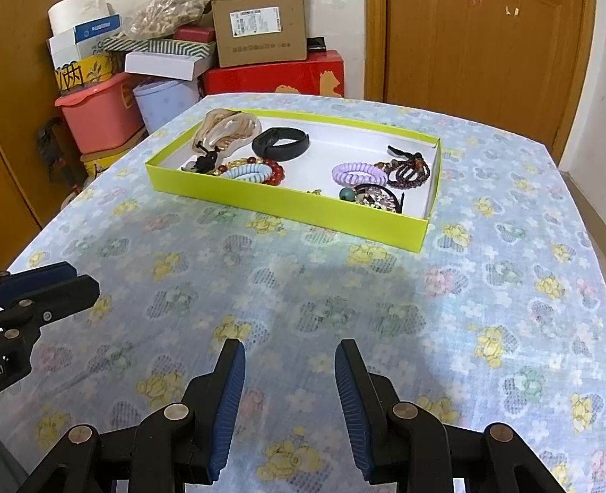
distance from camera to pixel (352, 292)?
Approx. 21.9 centimeters.

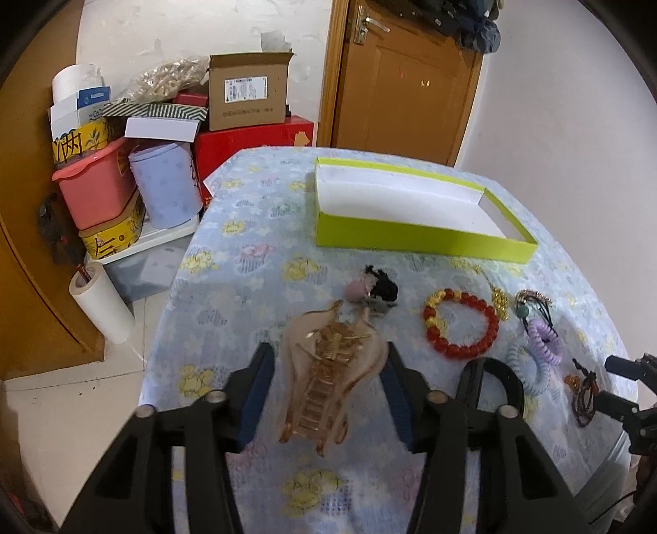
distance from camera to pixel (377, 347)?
Approx. 10.5 centimeters.

